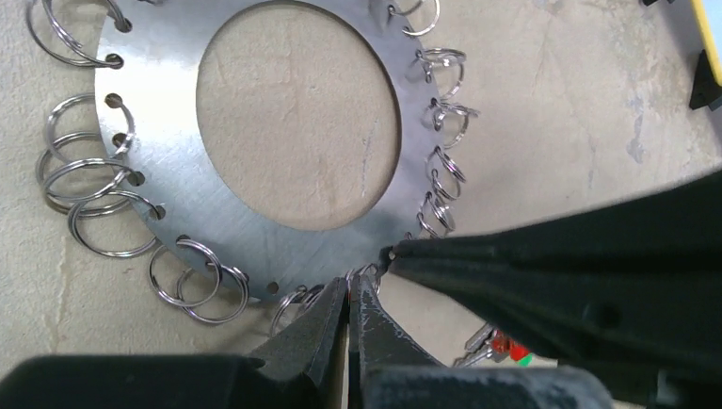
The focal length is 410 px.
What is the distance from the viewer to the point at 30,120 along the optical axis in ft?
0.370

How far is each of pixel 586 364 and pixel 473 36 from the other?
0.166 meters

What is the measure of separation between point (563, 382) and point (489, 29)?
0.747 ft

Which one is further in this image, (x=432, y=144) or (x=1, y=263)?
(x=432, y=144)

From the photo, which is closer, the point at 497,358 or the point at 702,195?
the point at 702,195

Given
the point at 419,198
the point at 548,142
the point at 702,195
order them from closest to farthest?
the point at 702,195, the point at 419,198, the point at 548,142

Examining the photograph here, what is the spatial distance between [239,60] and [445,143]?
0.106 meters

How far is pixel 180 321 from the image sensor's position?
135mm

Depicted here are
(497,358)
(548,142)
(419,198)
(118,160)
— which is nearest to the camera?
(118,160)

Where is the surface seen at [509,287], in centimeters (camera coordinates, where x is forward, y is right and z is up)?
(13.0, 4.9, -2.7)

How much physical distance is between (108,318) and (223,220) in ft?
0.147

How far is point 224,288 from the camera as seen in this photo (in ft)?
0.466

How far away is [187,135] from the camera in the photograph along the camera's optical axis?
0.135m

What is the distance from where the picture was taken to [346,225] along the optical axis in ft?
0.559

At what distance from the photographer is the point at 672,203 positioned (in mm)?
106

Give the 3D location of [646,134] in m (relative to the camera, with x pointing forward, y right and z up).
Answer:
(0.348, 0.251, 0.062)

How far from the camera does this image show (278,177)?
15.4 cm

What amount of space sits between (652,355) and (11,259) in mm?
184

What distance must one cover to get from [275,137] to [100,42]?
0.194 feet

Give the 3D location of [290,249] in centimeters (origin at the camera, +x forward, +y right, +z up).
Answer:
(15.5, -2.7, -1.7)

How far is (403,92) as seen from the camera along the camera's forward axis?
0.188 m

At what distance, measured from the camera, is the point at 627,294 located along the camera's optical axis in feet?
0.353

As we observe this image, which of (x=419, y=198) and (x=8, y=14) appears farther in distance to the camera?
(x=419, y=198)
